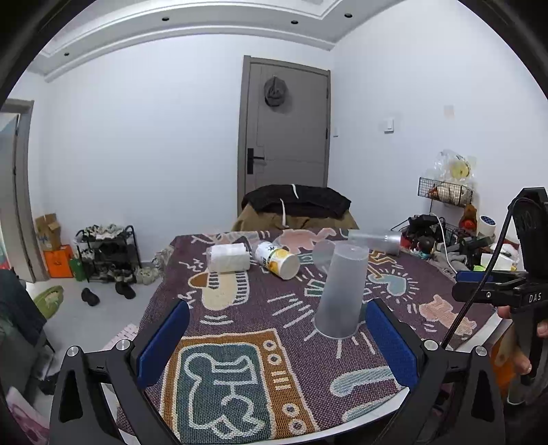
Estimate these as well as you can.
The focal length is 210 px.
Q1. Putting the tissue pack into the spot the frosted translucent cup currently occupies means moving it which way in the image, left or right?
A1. right

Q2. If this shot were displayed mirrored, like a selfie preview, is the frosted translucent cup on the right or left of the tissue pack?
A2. left

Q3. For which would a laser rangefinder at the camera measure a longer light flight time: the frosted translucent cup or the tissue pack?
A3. the tissue pack

